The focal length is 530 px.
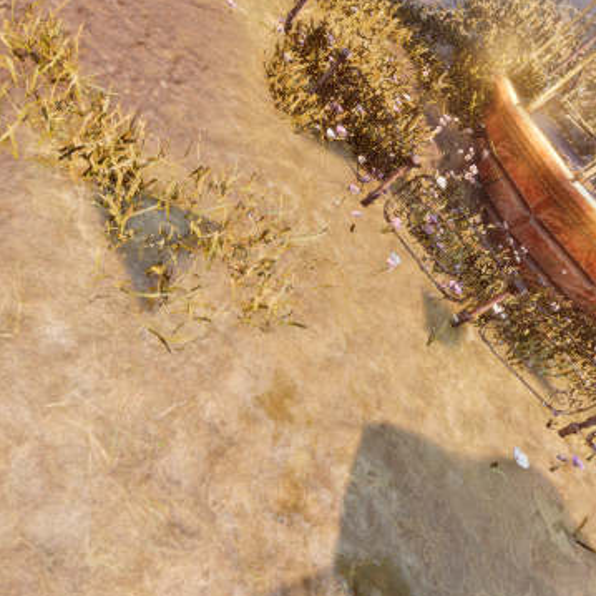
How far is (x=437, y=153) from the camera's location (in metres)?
11.4

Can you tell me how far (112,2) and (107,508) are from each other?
585cm

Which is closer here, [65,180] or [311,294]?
[65,180]

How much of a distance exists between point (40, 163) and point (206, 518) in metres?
3.00

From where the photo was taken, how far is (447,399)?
624 cm

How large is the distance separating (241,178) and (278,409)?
2783 millimetres

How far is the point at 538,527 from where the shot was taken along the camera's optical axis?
6.05 metres

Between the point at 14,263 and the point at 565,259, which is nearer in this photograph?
the point at 14,263

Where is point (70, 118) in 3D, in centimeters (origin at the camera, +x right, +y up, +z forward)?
(-207, 163, 457)

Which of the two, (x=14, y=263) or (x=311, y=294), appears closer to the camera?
(x=14, y=263)

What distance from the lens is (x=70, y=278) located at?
3.71m

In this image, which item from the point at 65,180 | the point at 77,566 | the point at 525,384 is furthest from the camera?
the point at 525,384

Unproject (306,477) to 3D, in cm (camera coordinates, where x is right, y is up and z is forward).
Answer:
(4, -141, 423)

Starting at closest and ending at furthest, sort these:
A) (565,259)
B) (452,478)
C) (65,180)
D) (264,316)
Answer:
(65,180) < (264,316) < (452,478) < (565,259)

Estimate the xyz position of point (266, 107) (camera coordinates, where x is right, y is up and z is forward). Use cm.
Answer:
(-47, 261, 729)

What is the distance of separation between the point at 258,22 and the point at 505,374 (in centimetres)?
664

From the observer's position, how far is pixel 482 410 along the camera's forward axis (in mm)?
6575

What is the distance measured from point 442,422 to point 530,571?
61.6 inches

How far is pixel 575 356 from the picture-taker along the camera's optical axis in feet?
33.0

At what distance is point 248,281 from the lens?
16.3ft

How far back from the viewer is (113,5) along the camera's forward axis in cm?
613

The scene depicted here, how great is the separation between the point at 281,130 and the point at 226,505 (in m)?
5.13

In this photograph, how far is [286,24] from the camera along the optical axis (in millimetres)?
9142
